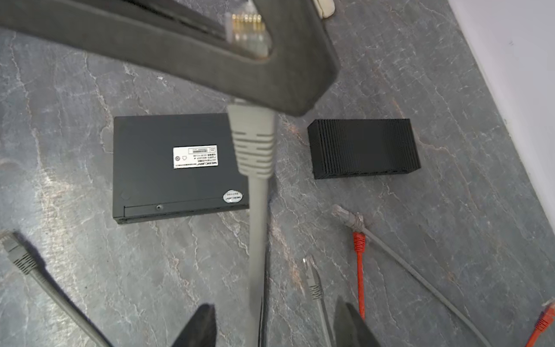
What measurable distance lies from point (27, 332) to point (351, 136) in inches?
14.84

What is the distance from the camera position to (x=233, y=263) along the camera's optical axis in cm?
32.5

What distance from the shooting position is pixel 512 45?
458 mm

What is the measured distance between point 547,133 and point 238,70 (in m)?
0.570

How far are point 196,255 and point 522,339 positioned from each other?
0.429 meters

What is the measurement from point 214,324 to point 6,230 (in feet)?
0.976

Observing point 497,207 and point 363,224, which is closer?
point 363,224

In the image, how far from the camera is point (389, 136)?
380 millimetres

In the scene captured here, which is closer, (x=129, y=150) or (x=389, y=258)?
(x=129, y=150)

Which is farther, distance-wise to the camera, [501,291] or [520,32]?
[520,32]

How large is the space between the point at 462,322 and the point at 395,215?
14.5cm

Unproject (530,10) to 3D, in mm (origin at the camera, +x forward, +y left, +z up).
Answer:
(428, -381, 231)

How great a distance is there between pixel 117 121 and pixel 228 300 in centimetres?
21.2

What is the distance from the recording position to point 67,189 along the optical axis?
29.9 centimetres

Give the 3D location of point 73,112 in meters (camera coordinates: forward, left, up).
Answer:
(0.317, 0.226, 0.064)

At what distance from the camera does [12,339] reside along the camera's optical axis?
265 mm

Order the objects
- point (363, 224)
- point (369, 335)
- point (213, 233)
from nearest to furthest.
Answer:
1. point (369, 335)
2. point (213, 233)
3. point (363, 224)

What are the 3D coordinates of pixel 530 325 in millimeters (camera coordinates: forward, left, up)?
(402, -335, -188)

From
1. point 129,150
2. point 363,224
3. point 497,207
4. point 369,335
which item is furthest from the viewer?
point 497,207

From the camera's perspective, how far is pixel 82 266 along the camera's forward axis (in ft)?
0.949

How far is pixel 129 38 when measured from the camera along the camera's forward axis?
0.194ft

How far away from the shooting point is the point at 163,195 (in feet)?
0.977

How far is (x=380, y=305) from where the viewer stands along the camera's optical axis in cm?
35.6
